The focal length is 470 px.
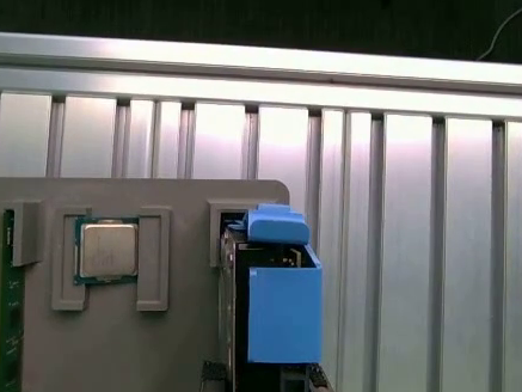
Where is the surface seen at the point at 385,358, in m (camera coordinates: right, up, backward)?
(0.075, -0.098, -0.294)

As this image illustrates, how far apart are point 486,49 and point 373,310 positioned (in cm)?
109.2

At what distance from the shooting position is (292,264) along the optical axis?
136mm

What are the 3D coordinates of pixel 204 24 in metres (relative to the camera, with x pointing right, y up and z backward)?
(-0.132, 0.403, -1.089)

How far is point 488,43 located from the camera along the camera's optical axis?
3.847 ft

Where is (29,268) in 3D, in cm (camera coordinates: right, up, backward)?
(-13.3, -4.1, -26.5)

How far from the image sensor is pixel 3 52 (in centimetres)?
27.0

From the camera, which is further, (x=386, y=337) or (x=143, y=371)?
(x=386, y=337)

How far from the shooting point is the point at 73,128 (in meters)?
0.276

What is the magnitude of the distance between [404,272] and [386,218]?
0.035 m

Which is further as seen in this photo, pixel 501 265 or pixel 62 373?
pixel 501 265

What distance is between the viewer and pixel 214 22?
1.091 metres

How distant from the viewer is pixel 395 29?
114.3 cm

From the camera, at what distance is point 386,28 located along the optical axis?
1.140 meters

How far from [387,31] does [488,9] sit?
0.267 m

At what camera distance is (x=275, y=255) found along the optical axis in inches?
5.34

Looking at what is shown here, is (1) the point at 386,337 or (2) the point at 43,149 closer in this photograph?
(2) the point at 43,149

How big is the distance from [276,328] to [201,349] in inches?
6.37

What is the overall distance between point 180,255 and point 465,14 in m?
1.155

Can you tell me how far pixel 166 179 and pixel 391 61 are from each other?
0.519 ft

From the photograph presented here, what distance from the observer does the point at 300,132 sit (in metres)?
0.291
